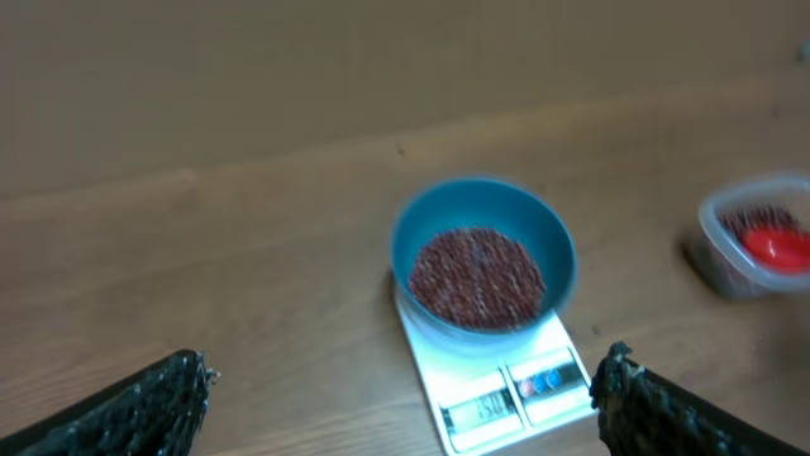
Input: how far in front of the tool tip is the white rectangular kitchen scale at [504, 381], along the approach
Output: About 8.4 inches
Input: how far is the hand from the deep bright blue bowl at [476, 202] at the finger tips
Output: About 14.1 inches
Input: Vertically, in the gripper's view, how far is the white rectangular kitchen scale at [504, 381] from the jaws' center line?
Output: Down by 9.0 inches
